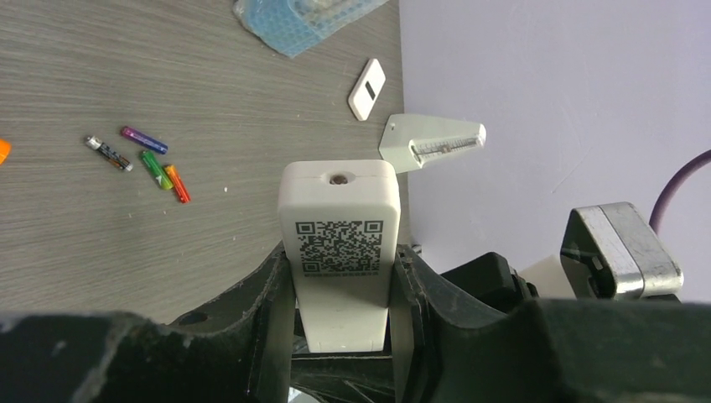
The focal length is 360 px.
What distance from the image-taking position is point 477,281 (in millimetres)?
183

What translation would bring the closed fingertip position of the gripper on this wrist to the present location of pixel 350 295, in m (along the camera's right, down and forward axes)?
(0.001, 0.017, -0.014)

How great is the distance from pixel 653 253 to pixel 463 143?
591 mm

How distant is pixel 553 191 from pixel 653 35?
0.32 metres

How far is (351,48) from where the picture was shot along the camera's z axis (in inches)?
26.49

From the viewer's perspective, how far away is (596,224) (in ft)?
0.49

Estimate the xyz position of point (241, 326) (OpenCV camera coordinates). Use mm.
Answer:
(-20, 22, 63)

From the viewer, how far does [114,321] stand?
0.109 feet

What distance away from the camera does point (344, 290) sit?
0.13 m

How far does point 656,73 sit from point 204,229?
0.79 metres

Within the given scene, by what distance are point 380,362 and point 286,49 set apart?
45.4 cm

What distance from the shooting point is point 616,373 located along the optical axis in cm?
3.1

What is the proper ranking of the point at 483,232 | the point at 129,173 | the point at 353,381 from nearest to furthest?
the point at 353,381 < the point at 129,173 < the point at 483,232

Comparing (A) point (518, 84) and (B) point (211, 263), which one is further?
(A) point (518, 84)

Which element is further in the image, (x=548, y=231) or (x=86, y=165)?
(x=548, y=231)

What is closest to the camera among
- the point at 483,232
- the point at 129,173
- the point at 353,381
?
the point at 353,381

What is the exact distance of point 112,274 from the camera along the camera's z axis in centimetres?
33.7

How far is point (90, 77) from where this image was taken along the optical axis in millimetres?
323

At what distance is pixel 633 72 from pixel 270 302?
0.82 metres

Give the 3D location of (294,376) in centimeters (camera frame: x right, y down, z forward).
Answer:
(-2.9, 8.3, 17.1)

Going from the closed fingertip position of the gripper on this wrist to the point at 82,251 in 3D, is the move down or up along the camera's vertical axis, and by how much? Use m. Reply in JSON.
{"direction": "down", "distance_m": 0.025}

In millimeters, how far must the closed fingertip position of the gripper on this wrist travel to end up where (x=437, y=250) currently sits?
774

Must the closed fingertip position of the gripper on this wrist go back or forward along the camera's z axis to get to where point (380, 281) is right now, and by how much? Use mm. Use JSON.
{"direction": "back", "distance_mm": 20}

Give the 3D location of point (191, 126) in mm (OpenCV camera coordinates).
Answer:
(-184, -85, 404)

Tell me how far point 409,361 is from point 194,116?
0.40 meters

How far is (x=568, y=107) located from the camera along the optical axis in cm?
71.1

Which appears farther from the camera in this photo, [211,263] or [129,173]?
[211,263]
